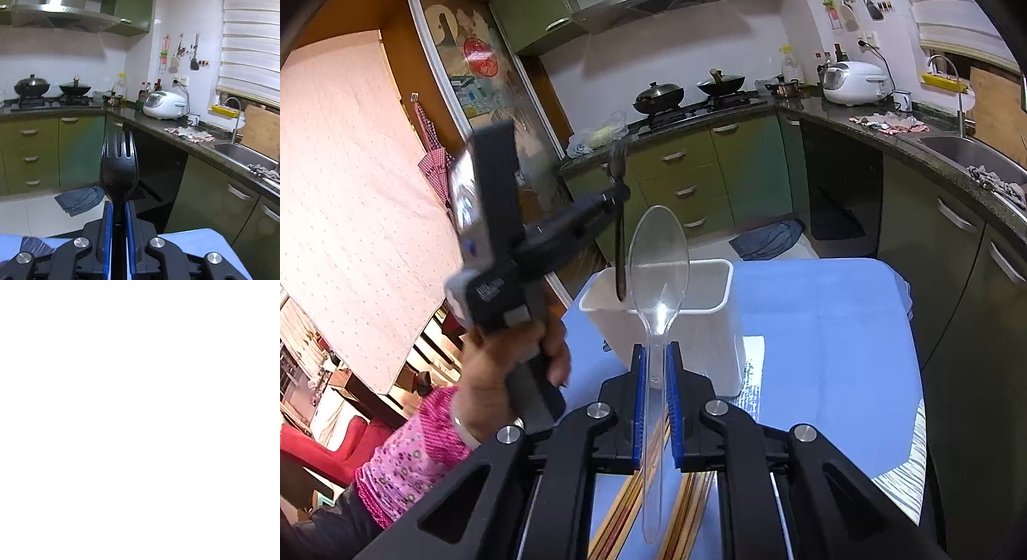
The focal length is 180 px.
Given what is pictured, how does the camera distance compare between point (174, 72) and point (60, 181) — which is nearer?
point (60, 181)

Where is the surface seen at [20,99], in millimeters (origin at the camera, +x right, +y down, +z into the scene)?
(-966, -368, 1262)

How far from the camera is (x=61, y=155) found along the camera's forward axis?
141.0 centimetres

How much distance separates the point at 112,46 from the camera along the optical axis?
1.912m

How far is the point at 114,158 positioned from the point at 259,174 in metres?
0.710

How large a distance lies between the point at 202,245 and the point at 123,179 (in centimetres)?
36.1

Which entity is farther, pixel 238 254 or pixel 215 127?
pixel 215 127

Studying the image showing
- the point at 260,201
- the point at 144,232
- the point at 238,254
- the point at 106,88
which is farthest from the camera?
the point at 106,88

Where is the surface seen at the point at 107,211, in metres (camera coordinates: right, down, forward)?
(-0.019, 0.043, 0.103)

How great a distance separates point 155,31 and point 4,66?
1514 millimetres

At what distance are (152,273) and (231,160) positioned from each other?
797mm

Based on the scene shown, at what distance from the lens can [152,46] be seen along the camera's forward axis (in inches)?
66.64

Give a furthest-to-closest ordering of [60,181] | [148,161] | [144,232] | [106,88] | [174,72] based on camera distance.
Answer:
[106,88] > [174,72] > [60,181] > [148,161] > [144,232]

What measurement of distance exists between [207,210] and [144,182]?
0.483 m

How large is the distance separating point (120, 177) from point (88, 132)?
4.670 feet

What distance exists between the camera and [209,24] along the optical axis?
1252mm

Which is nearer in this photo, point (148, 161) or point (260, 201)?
point (260, 201)

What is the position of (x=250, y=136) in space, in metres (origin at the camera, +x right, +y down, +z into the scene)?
(0.719, -0.040, 1.046)

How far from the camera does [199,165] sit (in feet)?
2.664

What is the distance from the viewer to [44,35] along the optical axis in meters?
1.436

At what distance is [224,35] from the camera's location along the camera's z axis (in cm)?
122.7

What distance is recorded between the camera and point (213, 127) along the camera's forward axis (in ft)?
4.214

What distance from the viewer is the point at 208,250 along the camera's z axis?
0.349 metres
